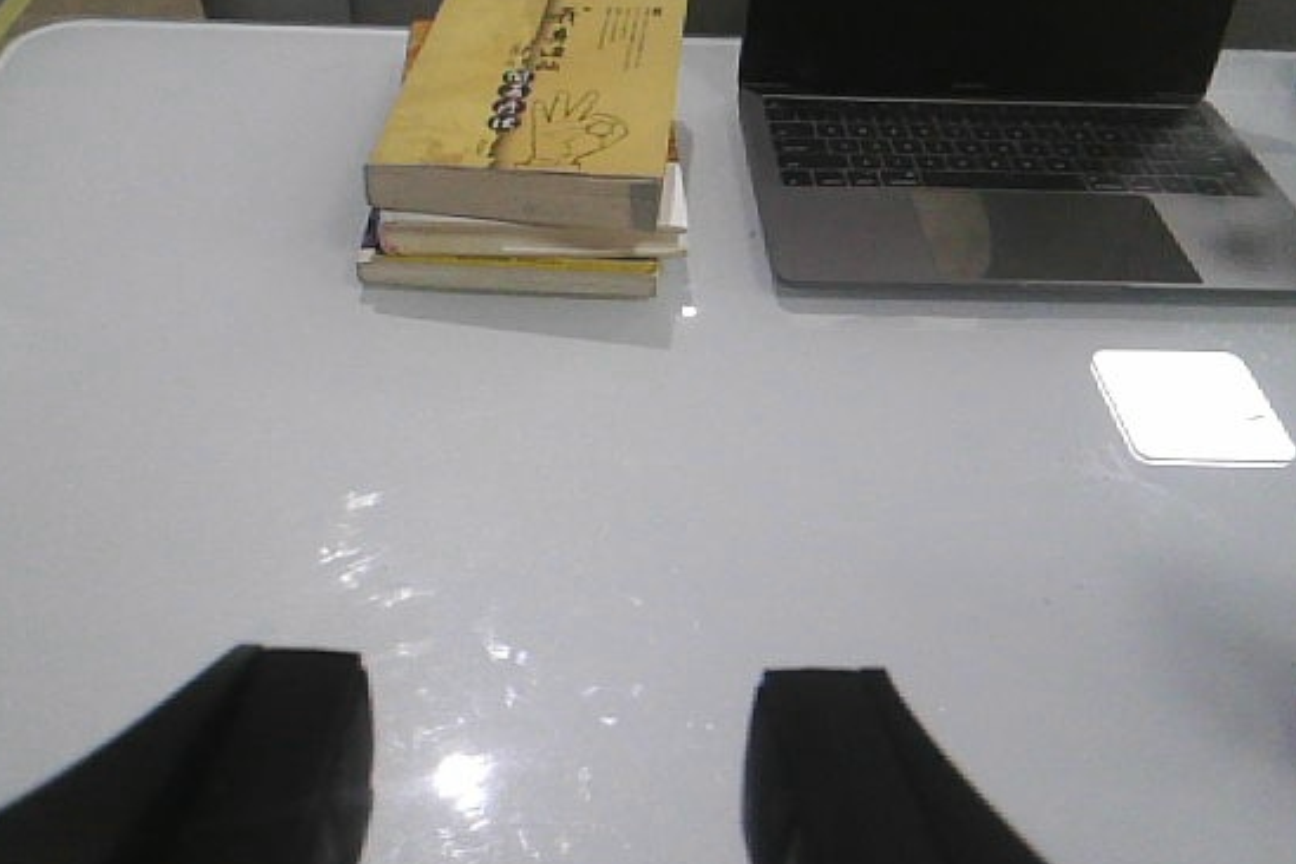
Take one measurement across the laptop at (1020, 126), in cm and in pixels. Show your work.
True size ≈ 29.8 cm
Edge pixels: (744, 126), (1226, 126)
Size in the image = 1226 - 744 = 482 px
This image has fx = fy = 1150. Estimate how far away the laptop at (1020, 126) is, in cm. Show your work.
Depth = focal length × true size / size in the image = 1150 × 29.8 / 482 = 71.1 cm
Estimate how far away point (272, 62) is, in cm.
76.3
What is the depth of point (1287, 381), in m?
0.560
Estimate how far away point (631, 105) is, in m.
0.596
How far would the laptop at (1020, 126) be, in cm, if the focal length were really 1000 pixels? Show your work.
Depth = focal length × true size / size in the image = 1000 × 29.8 / 482 = 61.8 cm
